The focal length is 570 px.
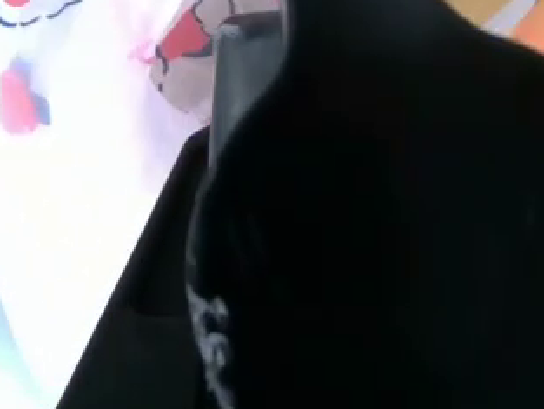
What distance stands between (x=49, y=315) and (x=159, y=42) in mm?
113

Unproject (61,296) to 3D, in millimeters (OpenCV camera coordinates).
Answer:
(-73, 32, 198)

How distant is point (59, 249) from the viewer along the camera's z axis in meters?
0.203

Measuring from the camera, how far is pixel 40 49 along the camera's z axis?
7.56 inches

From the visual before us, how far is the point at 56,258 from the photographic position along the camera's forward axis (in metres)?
0.201

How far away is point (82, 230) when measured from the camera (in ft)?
0.694

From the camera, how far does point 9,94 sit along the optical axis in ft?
0.631

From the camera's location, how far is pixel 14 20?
18.2 cm

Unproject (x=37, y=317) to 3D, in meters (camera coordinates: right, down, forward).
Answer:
(-0.078, 0.037, 0.189)

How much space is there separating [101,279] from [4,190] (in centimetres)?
4.7

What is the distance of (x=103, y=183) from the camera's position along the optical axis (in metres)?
0.221

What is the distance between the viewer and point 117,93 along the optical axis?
221 millimetres

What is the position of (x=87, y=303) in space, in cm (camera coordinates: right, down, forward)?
(-6.6, 3.5, 20.4)

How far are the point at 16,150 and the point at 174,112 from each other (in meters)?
0.077

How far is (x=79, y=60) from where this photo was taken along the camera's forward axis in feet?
0.665

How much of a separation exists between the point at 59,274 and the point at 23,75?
2.77 inches

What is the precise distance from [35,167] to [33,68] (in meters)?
0.035

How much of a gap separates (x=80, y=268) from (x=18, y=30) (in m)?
0.086
